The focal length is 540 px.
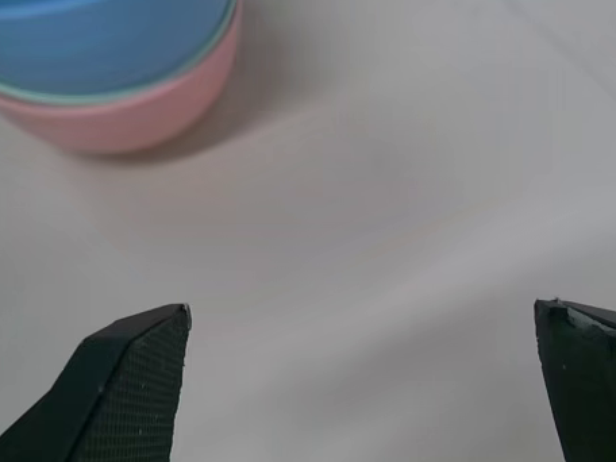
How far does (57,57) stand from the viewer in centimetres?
19.1

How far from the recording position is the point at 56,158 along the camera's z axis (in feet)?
0.86

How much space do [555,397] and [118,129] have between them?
0.642ft

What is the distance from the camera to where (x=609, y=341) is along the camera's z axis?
7.4cm

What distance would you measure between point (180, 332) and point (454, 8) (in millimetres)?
300

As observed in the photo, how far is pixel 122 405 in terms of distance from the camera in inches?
2.66

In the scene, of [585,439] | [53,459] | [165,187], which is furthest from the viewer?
[165,187]

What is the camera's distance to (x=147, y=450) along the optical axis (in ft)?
0.25

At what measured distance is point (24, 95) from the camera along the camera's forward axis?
0.677 ft

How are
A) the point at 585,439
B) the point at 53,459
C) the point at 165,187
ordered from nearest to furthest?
1. the point at 53,459
2. the point at 585,439
3. the point at 165,187

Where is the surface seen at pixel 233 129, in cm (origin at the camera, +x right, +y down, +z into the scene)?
(-3.8, -5.1, 27.4)

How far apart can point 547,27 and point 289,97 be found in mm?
166

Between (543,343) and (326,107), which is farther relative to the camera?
(326,107)

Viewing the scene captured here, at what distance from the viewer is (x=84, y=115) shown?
0.21 m

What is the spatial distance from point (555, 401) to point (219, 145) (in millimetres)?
211

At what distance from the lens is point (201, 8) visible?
0.21 m

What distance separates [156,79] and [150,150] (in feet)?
0.19

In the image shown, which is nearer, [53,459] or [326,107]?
[53,459]

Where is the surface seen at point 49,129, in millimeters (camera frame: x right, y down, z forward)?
(-106, -42, 222)

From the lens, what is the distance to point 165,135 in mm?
243

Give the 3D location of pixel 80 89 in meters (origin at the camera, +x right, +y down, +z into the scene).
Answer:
(-0.086, -0.053, 0.205)

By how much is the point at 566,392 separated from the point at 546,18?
305 mm
